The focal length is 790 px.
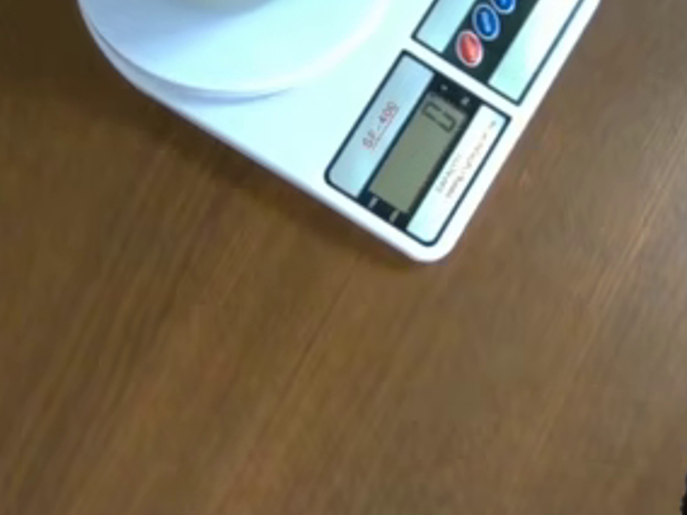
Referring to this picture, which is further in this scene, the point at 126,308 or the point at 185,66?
the point at 126,308

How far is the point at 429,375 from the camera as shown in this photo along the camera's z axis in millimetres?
341

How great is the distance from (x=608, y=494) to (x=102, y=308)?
229 millimetres

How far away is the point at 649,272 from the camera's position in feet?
1.13

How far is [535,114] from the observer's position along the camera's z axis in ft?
1.16

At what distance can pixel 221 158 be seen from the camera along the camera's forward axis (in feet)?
1.16

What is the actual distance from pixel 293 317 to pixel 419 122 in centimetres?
10.1

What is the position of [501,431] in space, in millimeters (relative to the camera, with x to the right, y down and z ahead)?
(67, 73, 338)

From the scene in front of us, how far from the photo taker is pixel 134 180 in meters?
0.35

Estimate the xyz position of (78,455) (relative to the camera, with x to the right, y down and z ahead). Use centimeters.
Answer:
(-11.3, 8.4, 34.0)

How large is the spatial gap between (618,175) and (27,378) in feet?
0.90

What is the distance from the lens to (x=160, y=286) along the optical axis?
1.143ft

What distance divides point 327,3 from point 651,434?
226 millimetres

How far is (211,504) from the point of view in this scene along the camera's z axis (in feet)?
1.10

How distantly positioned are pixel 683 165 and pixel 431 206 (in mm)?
117

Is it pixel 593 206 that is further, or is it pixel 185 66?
pixel 593 206

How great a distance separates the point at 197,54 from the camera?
0.32m

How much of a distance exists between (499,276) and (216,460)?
14.5cm

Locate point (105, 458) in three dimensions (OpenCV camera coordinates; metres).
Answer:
(-0.102, 0.085, 0.340)

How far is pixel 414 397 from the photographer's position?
340 millimetres

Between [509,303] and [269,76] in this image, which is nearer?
[269,76]
